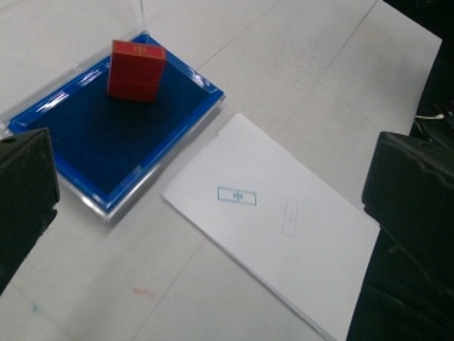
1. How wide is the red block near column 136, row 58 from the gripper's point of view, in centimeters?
3.1 cm
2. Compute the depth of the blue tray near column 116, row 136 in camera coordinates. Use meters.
0.203 m
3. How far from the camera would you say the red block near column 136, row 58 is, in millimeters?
185 mm
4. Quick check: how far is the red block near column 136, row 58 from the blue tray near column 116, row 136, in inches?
2.0 in
